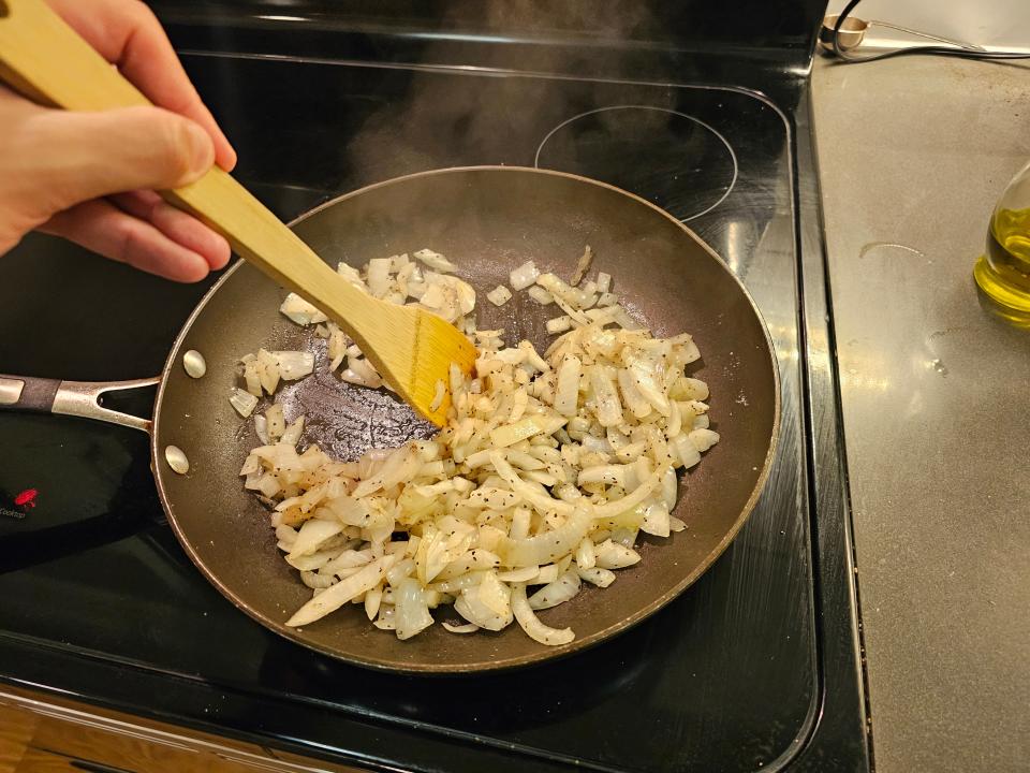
> closer to camera: the sliced onion at (341, 593) or the burner element ring? Reply in plain English.
In the depth comparison of the sliced onion at (341, 593) and the burner element ring, the closer one is the sliced onion.
> Ignore everything else; how wide is the sliced onion at (341, 593) in m? Roughly is fine. Reply in plain English.
The breadth of the sliced onion at (341, 593) is about 0.01 metres.
> In the real world which is larger: the sliced onion at (341, 593) or the burner element ring? Reply in plain English.
The bigger of the two, the sliced onion at (341, 593) or the burner element ring, is the burner element ring.
> Give me the direct distance from the circular burner outline at (656, 110) to the pan rim at (536, 654). Measure in m. Roughly is fine. Reply in plain English.
The distance separating the circular burner outline at (656, 110) and the pan rim at (536, 654) is roughly 0.44 metres.
> Width across the pan rim, please. Measure in m. Roughly is fine. Reply in plain English.
The span of the pan rim from edge to edge is 0.30 metres.
